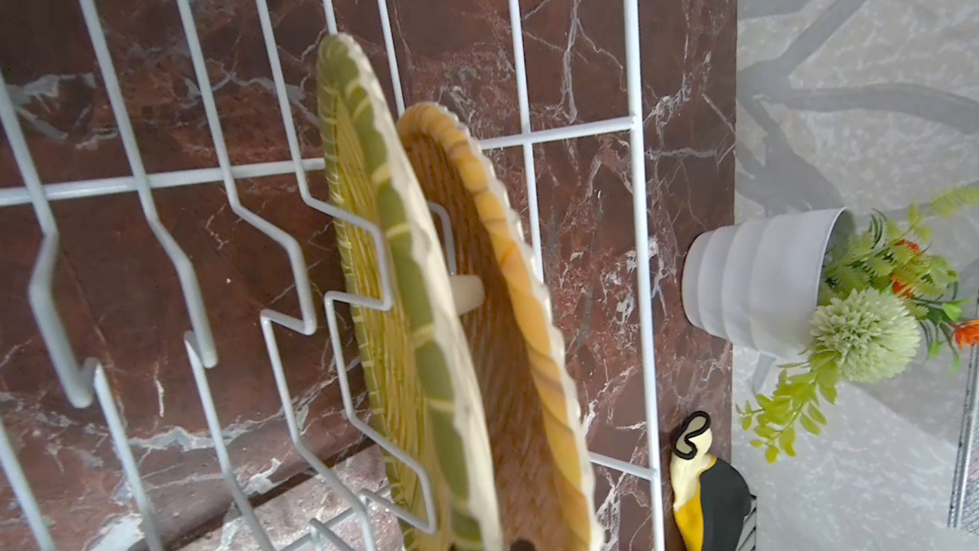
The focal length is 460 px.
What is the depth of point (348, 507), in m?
0.237
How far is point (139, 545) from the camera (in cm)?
18.0
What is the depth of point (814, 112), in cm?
50.8
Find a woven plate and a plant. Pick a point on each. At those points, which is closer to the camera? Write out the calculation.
Woven plate: at (456, 448), depth ≈ 6.6 cm
Plant: at (891, 302), depth ≈ 32.2 cm
Compare the depths: 6.6 < 32.2
Closer to the camera: woven plate
